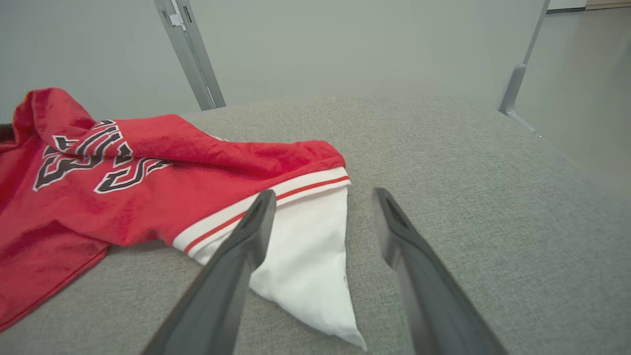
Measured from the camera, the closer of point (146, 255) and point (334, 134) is point (146, 255).
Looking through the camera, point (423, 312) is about 6.1 cm away.
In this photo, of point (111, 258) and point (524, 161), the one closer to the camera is point (111, 258).
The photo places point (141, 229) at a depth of 17.5 cm.
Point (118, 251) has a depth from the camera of 19.0 cm.
